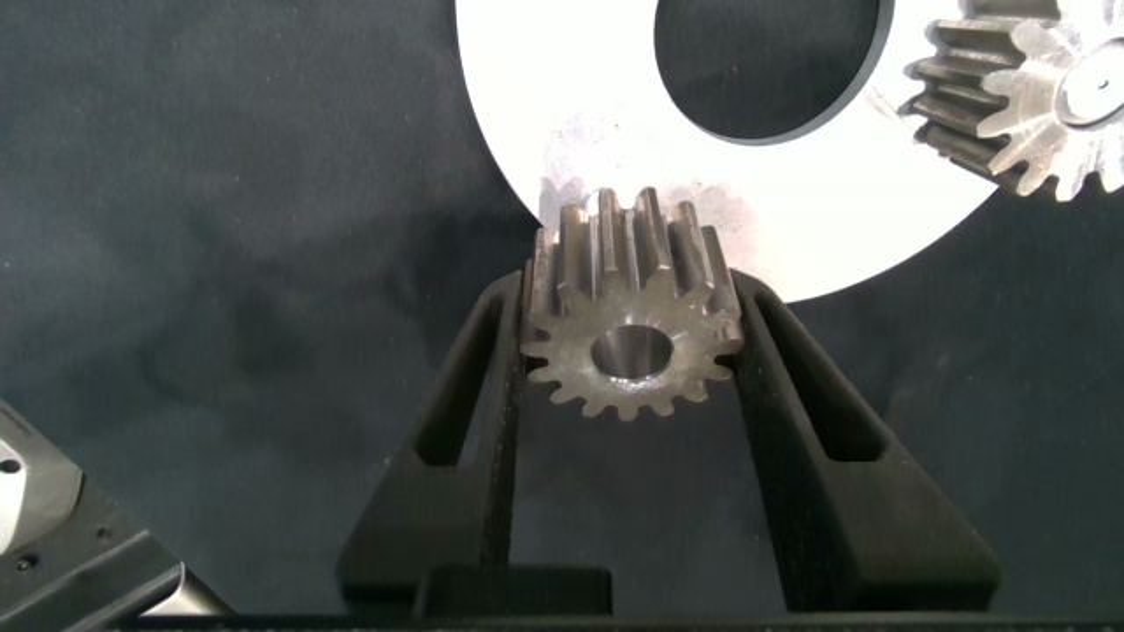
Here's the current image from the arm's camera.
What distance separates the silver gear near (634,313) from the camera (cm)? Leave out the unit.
9.8
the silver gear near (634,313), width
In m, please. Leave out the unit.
0.037
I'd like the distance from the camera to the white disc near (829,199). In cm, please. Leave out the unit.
14.1
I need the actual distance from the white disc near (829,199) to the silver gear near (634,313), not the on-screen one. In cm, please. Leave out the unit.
7.4
